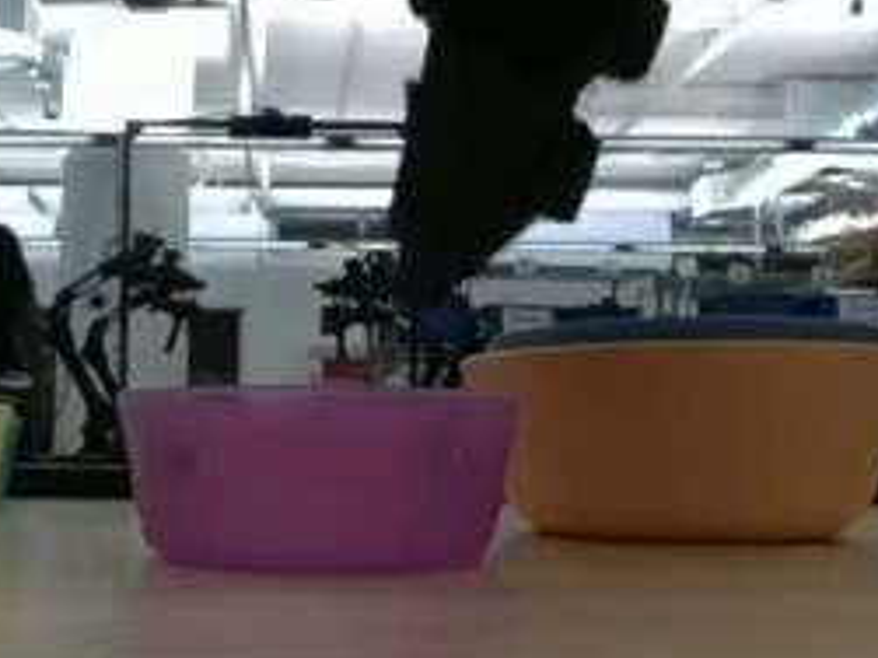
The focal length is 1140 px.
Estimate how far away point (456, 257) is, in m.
0.304
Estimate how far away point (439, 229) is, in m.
0.267
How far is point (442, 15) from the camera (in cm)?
27.2
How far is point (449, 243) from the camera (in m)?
0.306
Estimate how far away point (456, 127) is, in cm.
26.9
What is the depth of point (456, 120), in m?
0.270
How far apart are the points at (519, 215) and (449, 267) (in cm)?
2.6
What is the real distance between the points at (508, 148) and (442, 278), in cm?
4.7
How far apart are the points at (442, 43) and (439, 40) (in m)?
0.001
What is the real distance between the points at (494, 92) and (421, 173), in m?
0.026
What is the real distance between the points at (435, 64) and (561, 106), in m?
0.031
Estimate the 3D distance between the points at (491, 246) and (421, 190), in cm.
4.6
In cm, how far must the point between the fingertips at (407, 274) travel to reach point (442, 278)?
1.9
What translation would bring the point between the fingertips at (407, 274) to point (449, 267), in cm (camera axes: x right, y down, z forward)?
1.3, -0.3, 1.7
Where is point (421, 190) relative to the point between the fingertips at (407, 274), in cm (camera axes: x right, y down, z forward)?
0.1, -1.9, -1.7
